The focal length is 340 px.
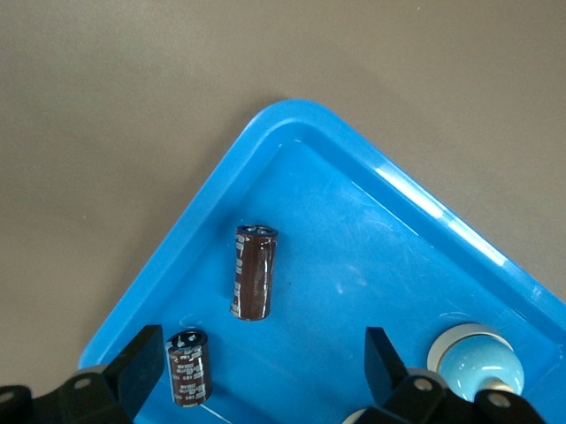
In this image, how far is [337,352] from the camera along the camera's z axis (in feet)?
0.890

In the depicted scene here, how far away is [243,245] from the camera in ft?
0.732

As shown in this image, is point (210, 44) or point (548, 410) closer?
point (210, 44)

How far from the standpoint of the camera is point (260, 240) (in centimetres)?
22.3

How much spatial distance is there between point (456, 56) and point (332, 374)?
253mm

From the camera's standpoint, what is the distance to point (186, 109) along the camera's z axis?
0.235 metres

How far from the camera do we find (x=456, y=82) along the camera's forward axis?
0.235 metres

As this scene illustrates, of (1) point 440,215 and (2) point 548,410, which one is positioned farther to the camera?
(2) point 548,410

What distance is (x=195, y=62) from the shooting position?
230mm

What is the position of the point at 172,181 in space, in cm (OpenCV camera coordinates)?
(-8.1, -2.5, 24.5)

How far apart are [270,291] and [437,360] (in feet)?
0.469

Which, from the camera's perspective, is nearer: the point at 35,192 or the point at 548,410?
the point at 35,192

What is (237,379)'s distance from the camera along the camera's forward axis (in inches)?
10.80

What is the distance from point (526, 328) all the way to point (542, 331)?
0.035 feet

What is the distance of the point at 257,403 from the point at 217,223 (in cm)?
15.5

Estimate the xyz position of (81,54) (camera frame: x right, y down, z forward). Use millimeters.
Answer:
(-136, -108, 227)

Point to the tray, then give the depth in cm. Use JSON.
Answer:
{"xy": [372, 238], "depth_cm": 25.4}

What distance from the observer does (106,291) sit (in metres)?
0.260
